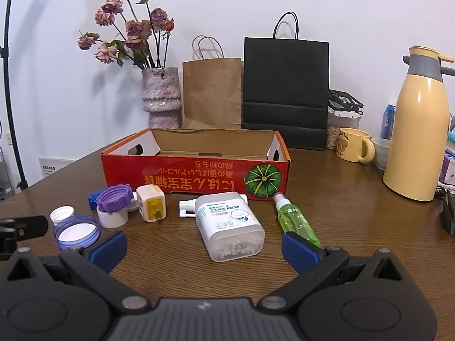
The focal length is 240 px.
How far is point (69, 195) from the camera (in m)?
0.422
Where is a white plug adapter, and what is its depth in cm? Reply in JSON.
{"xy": [152, 207], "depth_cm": 33.1}
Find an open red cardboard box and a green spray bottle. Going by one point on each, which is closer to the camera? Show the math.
Open red cardboard box: pixel (195, 173), depth ~ 39.3 cm
Green spray bottle: pixel (295, 221), depth ~ 28.1 cm
Depths: 28.1 < 39.3
Answer: green spray bottle
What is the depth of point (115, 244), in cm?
11.4
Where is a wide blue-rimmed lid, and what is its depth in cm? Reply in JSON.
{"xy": [76, 232], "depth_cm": 30.4}
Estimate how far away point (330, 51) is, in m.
0.644
